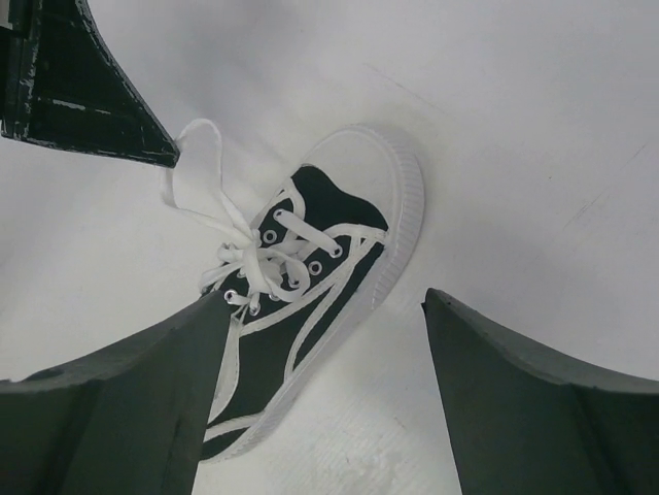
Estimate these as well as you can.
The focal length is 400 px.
Looking at this image, would you say the black tongue sits more than 20cm from the gripper's fingertips in a direct line? Reply YES or NO.
Answer:
NO
Determine whether a 10cm forward translation of the gripper moves the fingertips beyond the point level with the shoe. Reply YES or NO.
Answer:
YES
